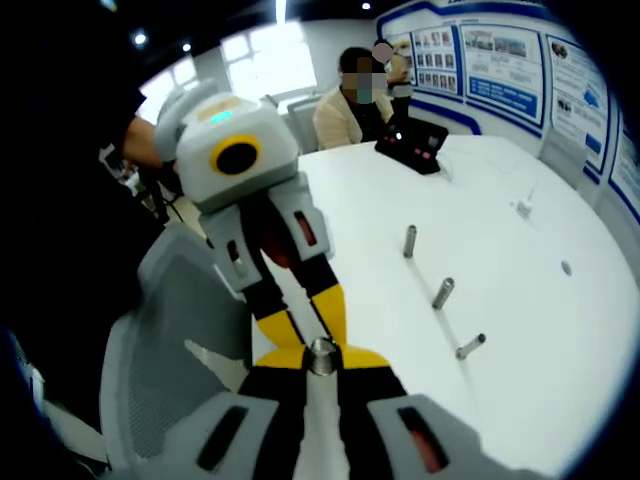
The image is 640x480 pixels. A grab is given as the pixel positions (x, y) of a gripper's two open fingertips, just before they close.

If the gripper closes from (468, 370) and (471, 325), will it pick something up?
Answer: Yes

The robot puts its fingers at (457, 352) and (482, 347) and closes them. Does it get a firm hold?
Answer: Yes

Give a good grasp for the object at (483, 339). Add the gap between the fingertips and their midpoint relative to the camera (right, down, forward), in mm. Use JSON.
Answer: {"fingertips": [[469, 332], [470, 362]], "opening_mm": 37, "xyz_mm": [164, 111, 173]}

